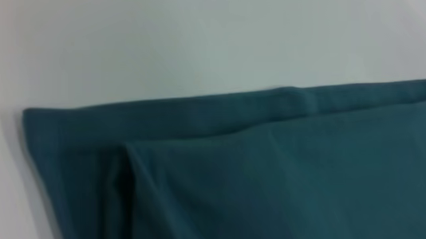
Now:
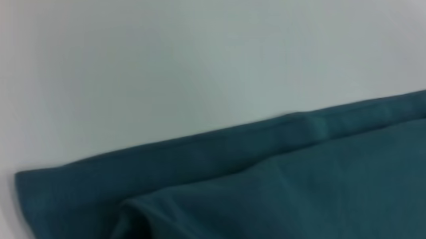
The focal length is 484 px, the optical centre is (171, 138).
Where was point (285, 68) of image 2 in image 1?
[282, 45]
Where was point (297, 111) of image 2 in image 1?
[290, 86]
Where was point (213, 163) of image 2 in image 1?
[209, 123]
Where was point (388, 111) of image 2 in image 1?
[375, 96]
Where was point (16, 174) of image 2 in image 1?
[24, 111]
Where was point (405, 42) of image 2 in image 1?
[394, 35]
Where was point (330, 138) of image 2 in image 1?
[319, 113]
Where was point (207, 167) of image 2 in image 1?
[203, 126]
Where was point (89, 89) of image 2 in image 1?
[96, 42]
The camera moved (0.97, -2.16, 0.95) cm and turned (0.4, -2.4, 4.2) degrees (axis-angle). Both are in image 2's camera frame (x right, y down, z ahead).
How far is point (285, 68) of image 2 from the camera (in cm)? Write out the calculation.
Match in image 1: (282, 45)
Lens distortion: small
Without the rotation = (282, 45) rotated by (-0.4, 2.4, -4.2) degrees = (296, 39)
Parallax in y = 39 - 68 = -29 px
Pixels from centre = 39 - 138 = -99 px
Depth = (focal length * move down - pixels from centre * move ahead) / parallax = (484 * (-2.16) - (-99) * 0.95) / (-29) = (-1045.44 - (-94.05)) / (-29) = -951.39 / (-29) = 32.8 cm
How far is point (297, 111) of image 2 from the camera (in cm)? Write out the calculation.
Match in image 1: (290, 86)
Lens distortion: small
Without the rotation = (290, 86) rotated by (-0.4, 2.4, -4.2) degrees = (308, 79)
Parallax in y = 79 - 111 = -32 px
Pixels from centre = 79 - 138 = -59 px
Depth = (focal length * move down - pixels from centre * move ahead) / parallax = (484 * (-2.16) - (-59) * 0.95) / (-32) = (-1045.44 - (-56.05)) / (-32) = -989.39 / (-32) = 30.9 cm
